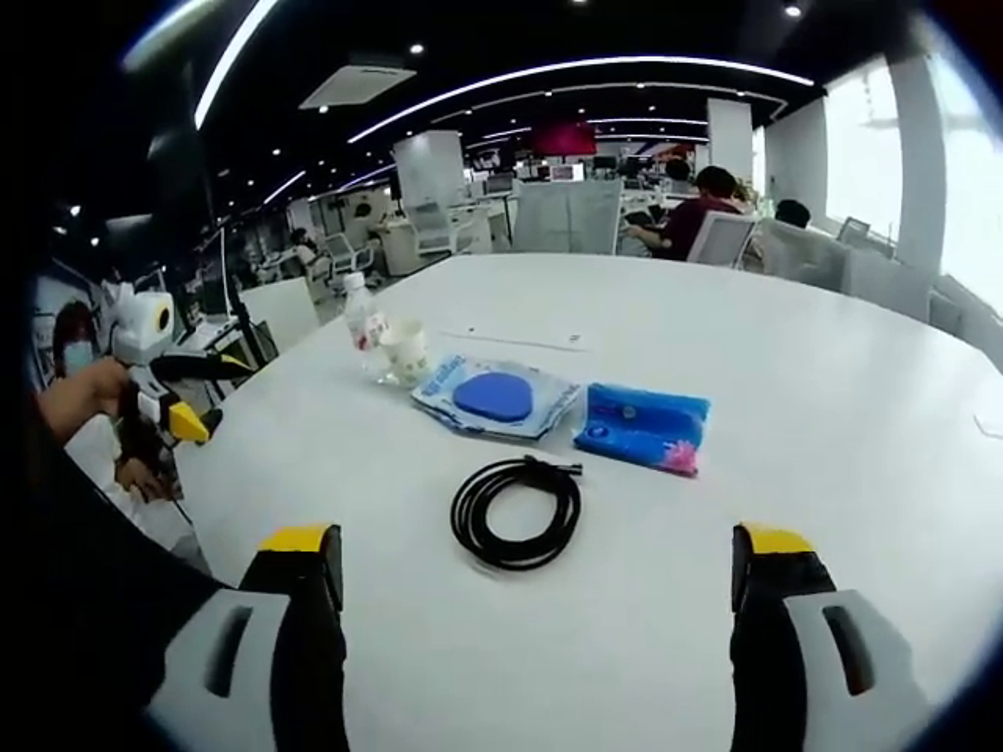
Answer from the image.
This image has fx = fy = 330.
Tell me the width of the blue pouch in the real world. approx. 7.9 cm
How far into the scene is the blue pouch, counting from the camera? approx. 34.2 cm
